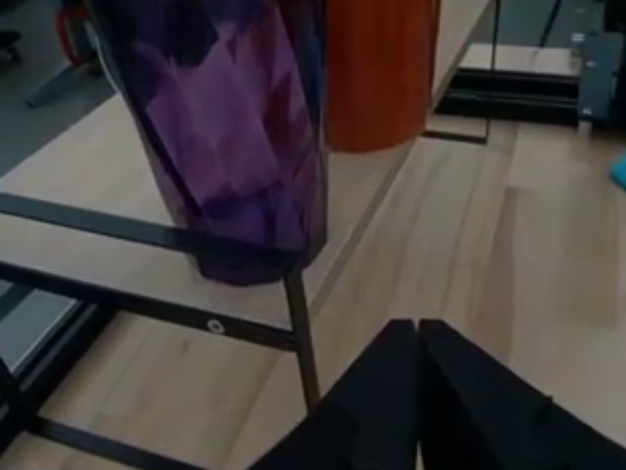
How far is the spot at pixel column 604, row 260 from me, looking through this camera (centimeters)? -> 46.7 cm
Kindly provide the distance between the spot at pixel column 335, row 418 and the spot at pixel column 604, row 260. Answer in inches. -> 17.7 in
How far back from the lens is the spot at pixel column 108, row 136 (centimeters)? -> 37.9 cm
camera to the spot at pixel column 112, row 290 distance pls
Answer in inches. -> 10.8 in
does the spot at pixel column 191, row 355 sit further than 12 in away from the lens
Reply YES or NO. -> YES
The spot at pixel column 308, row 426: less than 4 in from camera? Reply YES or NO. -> YES
